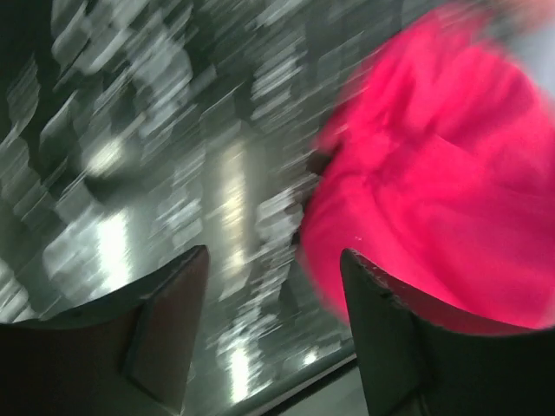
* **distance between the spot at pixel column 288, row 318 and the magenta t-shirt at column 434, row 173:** 0.211 metres
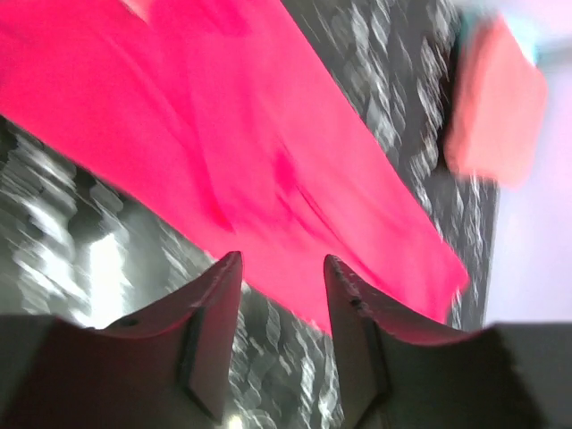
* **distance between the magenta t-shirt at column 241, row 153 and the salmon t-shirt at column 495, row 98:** 0.408 metres
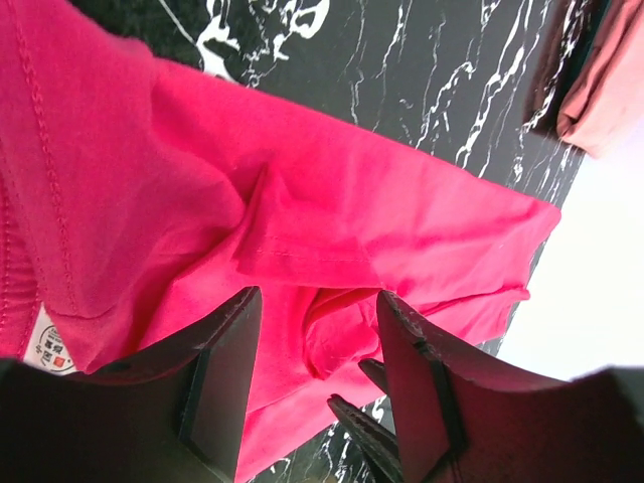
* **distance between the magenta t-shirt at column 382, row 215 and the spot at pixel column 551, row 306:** 0.580 metres
